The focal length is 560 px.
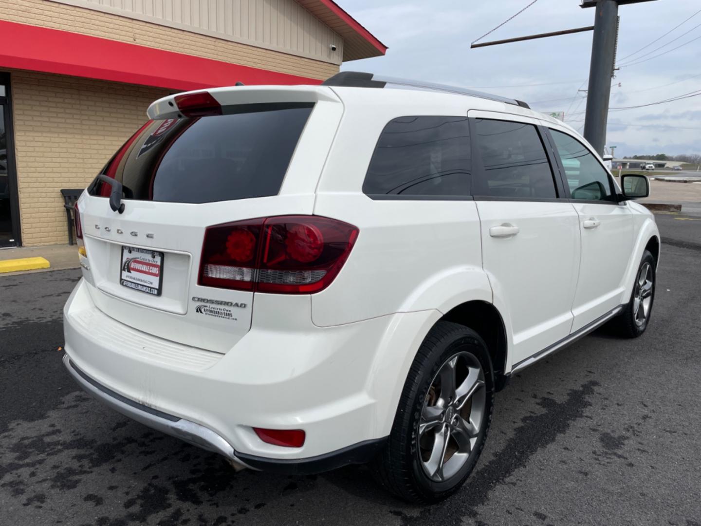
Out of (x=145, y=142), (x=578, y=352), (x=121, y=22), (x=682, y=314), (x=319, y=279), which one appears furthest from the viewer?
(x=121, y=22)

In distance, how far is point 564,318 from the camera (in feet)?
11.5

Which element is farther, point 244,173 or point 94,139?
point 94,139

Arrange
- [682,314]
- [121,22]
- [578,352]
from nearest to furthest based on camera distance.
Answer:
[578,352] < [682,314] < [121,22]

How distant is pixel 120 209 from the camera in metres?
2.44

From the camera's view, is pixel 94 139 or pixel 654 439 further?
pixel 94 139

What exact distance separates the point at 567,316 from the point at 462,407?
1.25 meters

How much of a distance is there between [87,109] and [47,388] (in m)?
7.69

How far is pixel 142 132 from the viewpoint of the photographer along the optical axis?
9.57 ft

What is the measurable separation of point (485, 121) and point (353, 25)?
10960mm

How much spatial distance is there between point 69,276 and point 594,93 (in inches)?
426

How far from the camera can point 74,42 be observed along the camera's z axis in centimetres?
906

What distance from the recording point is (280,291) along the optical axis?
76.8 inches

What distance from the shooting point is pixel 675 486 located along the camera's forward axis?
2715 millimetres

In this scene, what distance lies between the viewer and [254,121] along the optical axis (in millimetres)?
2340

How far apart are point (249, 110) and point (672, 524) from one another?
2.54 metres

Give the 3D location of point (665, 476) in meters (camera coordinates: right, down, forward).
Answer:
(1.57, 1.06, 2.81)

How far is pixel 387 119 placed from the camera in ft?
7.72

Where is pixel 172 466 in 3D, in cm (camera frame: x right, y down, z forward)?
(-90, 102, 284)

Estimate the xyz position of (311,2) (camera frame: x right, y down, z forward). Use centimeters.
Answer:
(-86, -570, 1237)

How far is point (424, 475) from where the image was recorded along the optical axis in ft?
7.87

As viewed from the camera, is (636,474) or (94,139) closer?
(636,474)

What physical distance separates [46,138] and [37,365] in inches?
271
